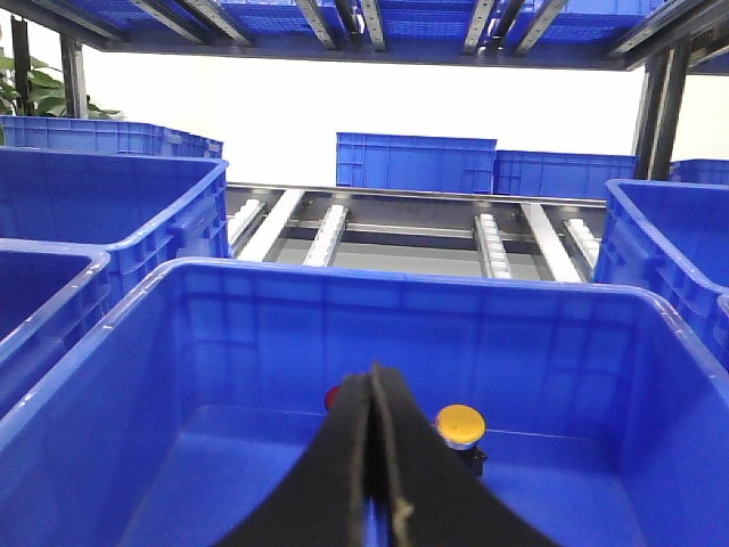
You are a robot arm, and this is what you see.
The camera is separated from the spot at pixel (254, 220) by one hundred five centimetres.
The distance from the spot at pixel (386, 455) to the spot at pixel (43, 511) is thirty-three centimetres.
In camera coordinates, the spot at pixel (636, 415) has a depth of forty-six centimetres.
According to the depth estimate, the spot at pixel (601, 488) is forty-seven centimetres from the camera.
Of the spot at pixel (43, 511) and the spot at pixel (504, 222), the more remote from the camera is the spot at pixel (504, 222).
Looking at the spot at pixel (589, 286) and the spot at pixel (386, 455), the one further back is the spot at pixel (589, 286).
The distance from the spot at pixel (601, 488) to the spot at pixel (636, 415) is seven centimetres.
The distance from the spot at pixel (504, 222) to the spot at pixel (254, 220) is forty-seven centimetres.
